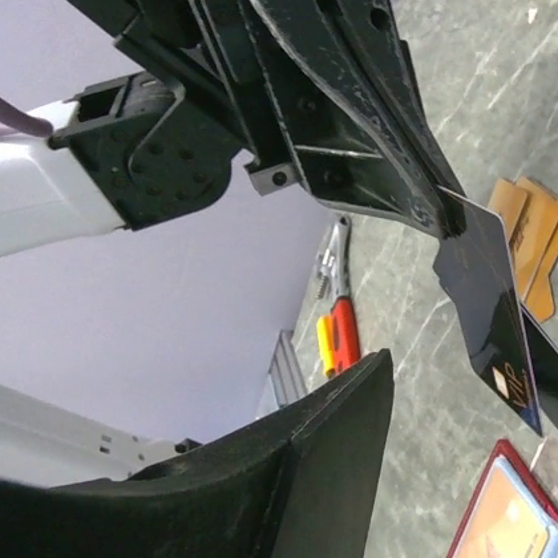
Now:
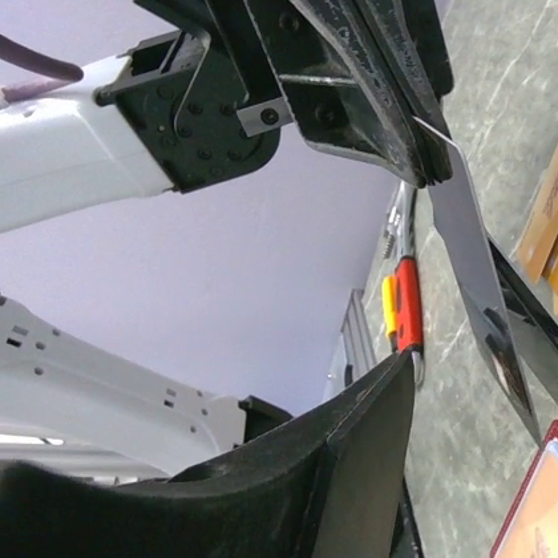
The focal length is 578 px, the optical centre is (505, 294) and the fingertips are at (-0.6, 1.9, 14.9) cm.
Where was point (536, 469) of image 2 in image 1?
[483, 486]
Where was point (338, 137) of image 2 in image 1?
[348, 196]
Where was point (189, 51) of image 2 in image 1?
[141, 97]
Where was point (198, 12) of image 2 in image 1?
[173, 65]
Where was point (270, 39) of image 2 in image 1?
[289, 116]
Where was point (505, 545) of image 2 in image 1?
out of view
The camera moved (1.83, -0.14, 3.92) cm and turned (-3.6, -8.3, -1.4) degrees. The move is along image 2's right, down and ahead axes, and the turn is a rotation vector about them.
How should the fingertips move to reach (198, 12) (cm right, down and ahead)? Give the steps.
Same point in image 1: (173, 65)
Lens distortion: small
With the camera's turn undone = (173, 65) rotated by (3.6, 8.3, 1.4) degrees = (275, 32)
Shift in x = 275 − 198 = 77 px
Pixels from centre = 275 − 505 = -230 px
Depth = (focal length × move right − pixels from centre × move ahead) / shift = (578 × 1.83 − (-230) × 3.92) / 77 = (1057.74 − (-901.6)) / 77 = 1959.34 / 77 = 25.4 cm
Right of the camera ≈ -13.6 cm
Down from the camera ≈ -12.6 cm
From the fingertips = (right, down, depth) − fingertips = (-13.6, -12.6, 25.4) − (-0.6, 1.9, 14.9) = (-13.0, -14.5, 10.5) cm
Between the fingers? no
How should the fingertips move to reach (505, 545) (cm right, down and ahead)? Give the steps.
Same point in image 1: out of view, so can't triangulate
Depth by eye ≈ 30.9 cm
Right of the camera = (x − centre x) × depth / focal length = (505 − 505) × 30.9 / 578 = 0.0 cm
Down from the camera = (y − centre y) × depth / focal length = (545 − 294) × 30.9 / 578 = 13.4 cm
From the fingertips = (right, down, depth) − fingertips = (0.0, 13.4, 30.9) − (-0.6, 1.9, 14.9) = (0.6, 11.5, 16.0) cm
Between the fingers? no
